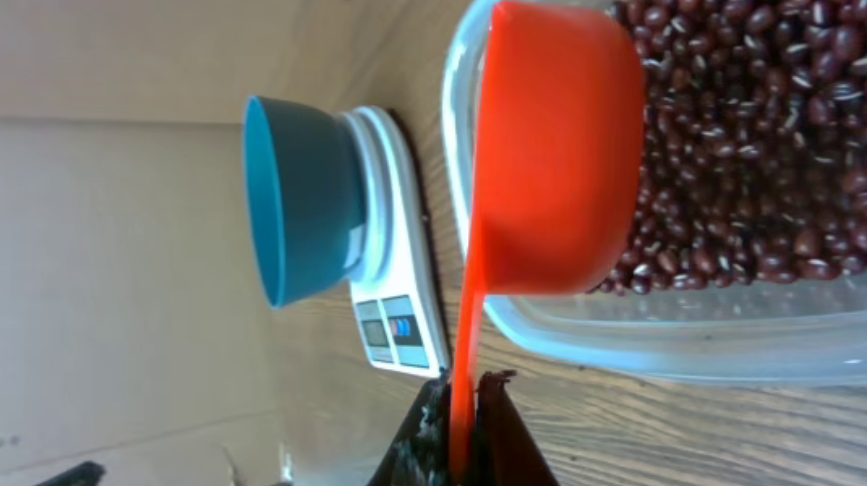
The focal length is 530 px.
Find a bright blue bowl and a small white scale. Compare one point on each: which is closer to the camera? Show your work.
Bright blue bowl: pixel (307, 208), depth: about 35.0 cm
Small white scale: pixel (392, 277), depth: about 40.1 cm
Depths: 35.0 < 40.1
Closer: bright blue bowl
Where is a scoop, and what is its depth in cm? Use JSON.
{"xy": [558, 151], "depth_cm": 9.2}
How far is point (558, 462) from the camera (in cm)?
27.8
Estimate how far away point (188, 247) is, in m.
1.072
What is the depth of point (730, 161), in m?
0.151
